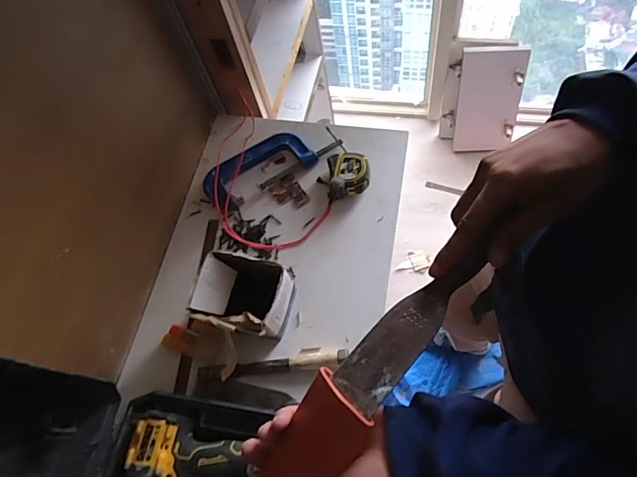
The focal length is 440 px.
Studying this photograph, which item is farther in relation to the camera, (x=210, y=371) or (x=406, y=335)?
(x=210, y=371)

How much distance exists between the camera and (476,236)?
0.31 m

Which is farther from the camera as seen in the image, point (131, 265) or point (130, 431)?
point (131, 265)

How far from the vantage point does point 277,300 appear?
649 mm

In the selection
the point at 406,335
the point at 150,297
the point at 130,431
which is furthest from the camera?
the point at 150,297

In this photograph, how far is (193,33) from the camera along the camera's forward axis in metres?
0.80

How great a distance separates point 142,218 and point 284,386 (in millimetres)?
382

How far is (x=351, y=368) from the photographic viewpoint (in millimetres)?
313

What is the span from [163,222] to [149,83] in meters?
0.25

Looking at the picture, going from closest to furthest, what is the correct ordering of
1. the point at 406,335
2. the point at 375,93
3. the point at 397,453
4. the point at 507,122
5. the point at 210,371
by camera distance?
the point at 397,453, the point at 406,335, the point at 210,371, the point at 507,122, the point at 375,93

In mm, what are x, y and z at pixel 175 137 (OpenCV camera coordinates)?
(-273, -196, 873)

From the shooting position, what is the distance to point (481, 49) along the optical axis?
4.862ft

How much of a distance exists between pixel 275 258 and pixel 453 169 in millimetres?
1183

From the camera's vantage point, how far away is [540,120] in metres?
1.83

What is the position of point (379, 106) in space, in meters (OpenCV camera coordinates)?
(0.272, -0.582, 1.906)

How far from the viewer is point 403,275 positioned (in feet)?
5.08

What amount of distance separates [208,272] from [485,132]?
1398 millimetres

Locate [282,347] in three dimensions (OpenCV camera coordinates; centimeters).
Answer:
(-5.6, 17.5, 70.8)

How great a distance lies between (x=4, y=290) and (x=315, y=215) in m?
0.46

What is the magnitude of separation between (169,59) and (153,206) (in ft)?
0.87

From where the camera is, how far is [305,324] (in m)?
0.72

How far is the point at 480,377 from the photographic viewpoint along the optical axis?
52.51 inches
